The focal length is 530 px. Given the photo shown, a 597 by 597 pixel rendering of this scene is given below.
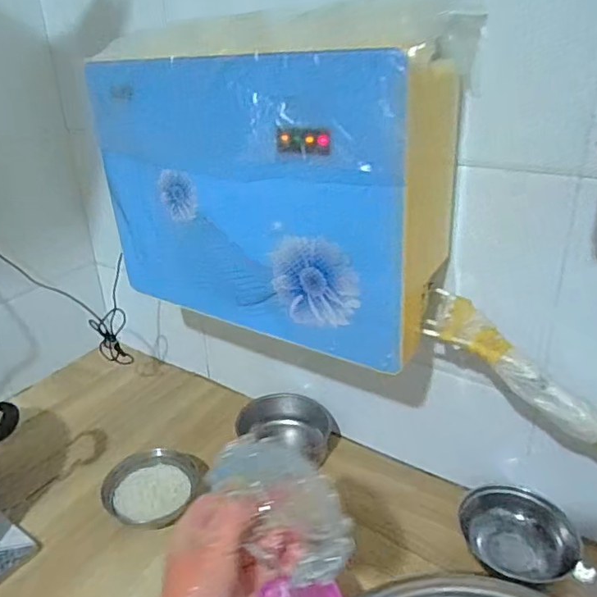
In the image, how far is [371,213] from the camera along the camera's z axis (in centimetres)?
53.5

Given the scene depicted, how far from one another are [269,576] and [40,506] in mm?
564

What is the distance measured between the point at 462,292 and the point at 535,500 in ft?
0.984

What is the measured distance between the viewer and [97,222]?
43.51 inches

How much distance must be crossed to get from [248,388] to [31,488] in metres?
0.398

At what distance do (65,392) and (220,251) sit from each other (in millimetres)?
606

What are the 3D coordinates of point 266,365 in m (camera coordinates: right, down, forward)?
(-0.059, 0.122, 0.984)

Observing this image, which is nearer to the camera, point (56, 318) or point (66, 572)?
point (66, 572)

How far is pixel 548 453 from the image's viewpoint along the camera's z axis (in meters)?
0.728

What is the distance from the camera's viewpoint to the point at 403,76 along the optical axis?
1.481 feet

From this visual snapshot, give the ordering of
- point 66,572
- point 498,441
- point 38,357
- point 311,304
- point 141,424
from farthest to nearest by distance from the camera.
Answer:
1. point 38,357
2. point 141,424
3. point 498,441
4. point 66,572
5. point 311,304

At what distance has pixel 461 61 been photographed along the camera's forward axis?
56.7 centimetres

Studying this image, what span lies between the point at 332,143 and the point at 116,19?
531 mm

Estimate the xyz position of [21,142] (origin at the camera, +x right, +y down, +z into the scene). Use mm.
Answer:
(-527, -298, 956)

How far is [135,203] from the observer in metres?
0.735

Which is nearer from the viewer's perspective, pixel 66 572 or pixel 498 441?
pixel 66 572

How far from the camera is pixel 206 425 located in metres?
0.963

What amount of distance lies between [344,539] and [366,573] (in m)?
0.321

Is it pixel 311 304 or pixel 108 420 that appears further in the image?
pixel 108 420

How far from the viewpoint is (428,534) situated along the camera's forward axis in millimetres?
742

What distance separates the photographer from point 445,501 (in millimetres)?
785

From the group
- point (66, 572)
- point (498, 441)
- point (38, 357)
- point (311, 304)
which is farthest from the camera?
point (38, 357)

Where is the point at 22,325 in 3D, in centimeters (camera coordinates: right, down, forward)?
(-55.1, 5.3, 102.7)
